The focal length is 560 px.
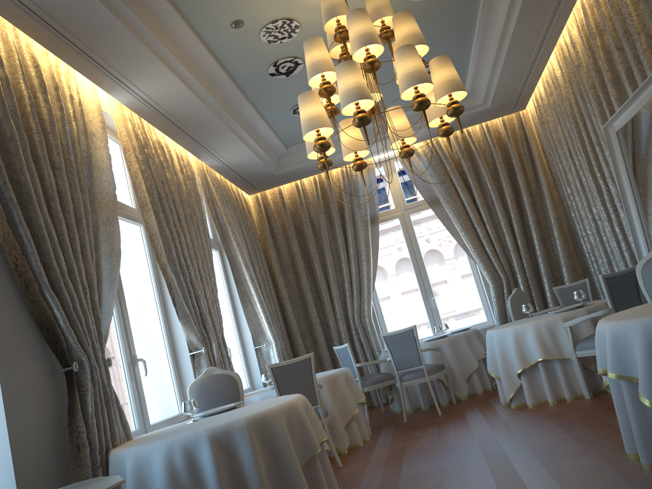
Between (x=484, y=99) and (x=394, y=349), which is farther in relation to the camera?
(x=484, y=99)

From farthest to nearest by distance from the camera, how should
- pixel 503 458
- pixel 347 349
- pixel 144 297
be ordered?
pixel 347 349, pixel 144 297, pixel 503 458

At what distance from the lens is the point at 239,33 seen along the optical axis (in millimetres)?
5628

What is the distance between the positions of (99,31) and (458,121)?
3013mm

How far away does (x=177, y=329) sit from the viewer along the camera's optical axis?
6.27 metres

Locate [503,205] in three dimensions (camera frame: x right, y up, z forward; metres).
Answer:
(2.99, 0.65, 9.51)

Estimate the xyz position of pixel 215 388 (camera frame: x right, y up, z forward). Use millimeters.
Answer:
(-1036, -1352, 5295)

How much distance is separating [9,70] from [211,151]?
3.43 metres

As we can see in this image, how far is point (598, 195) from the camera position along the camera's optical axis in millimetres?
7563

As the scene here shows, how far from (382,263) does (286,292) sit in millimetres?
7121

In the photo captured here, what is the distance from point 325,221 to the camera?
32.1 feet

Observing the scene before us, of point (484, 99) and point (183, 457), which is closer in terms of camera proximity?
point (183, 457)

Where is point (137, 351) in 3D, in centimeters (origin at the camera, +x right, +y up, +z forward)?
(-210, -120, 631)

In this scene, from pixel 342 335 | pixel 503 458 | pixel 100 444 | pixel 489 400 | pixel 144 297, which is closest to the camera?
pixel 100 444

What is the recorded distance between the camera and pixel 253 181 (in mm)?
9388

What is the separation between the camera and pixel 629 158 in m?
5.79

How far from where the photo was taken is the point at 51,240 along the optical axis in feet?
13.2

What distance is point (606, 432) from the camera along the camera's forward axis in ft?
13.6

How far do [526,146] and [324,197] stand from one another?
354cm

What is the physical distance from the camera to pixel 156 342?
6286 millimetres

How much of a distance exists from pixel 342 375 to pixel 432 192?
14.3 ft

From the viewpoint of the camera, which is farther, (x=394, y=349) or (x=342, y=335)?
(x=342, y=335)

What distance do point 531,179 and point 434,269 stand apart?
691 centimetres
